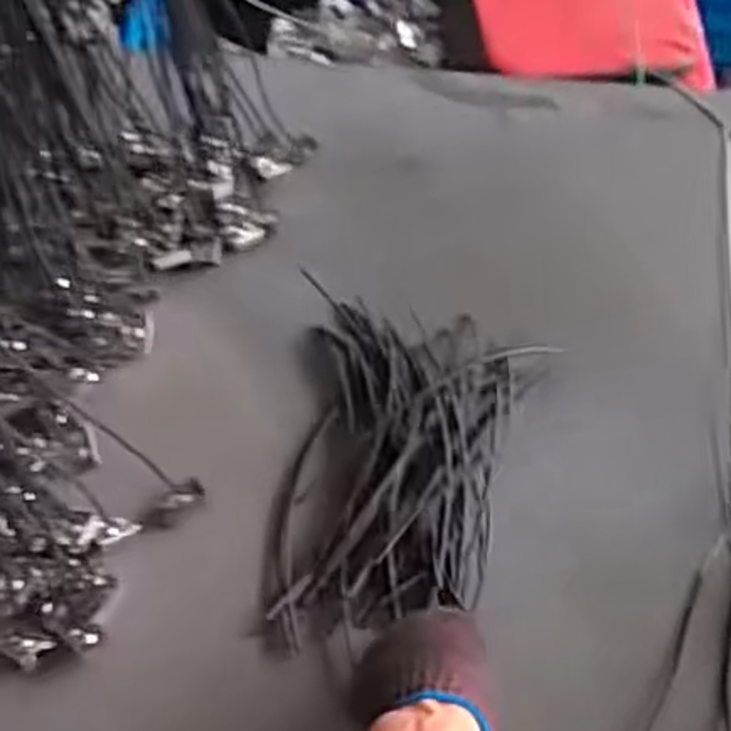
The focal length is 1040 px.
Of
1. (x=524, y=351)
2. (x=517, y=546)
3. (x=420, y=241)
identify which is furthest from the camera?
(x=420, y=241)

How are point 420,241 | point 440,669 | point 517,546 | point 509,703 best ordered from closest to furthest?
point 440,669
point 509,703
point 517,546
point 420,241

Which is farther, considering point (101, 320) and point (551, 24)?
point (551, 24)

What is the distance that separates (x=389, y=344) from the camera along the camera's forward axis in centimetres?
90.9

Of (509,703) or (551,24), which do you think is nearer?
(509,703)

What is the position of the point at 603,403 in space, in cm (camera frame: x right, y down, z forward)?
(20.2, 3.5, 88.3)

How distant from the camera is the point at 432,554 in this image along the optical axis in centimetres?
75.9

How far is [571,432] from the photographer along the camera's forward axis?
2.792 ft

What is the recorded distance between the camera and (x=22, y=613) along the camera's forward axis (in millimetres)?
721

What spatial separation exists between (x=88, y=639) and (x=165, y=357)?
28.2 cm

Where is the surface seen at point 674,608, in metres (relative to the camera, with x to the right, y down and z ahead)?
(0.229, 0.181, 0.750)

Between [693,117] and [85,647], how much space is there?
89.2 cm

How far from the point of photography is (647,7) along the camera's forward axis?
4.882ft

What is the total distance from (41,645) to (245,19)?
123.8 centimetres

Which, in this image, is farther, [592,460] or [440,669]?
[592,460]

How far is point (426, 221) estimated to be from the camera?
106.6 cm

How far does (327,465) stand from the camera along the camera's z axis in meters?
0.83

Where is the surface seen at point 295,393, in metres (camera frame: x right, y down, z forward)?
(-0.060, 0.027, 0.896)

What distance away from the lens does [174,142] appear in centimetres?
103.8

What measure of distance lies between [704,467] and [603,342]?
0.500 feet

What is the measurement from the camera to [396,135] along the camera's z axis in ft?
3.73

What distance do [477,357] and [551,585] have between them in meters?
0.23

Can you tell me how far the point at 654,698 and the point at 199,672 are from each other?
1.058 ft
